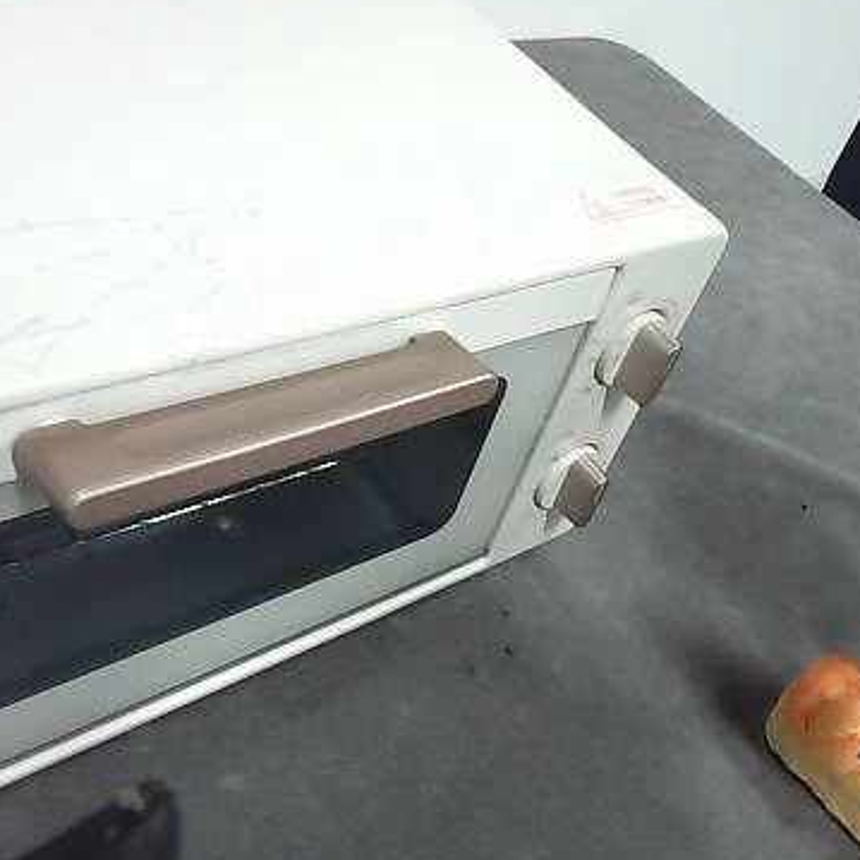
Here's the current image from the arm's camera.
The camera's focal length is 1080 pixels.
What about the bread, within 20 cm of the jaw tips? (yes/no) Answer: No
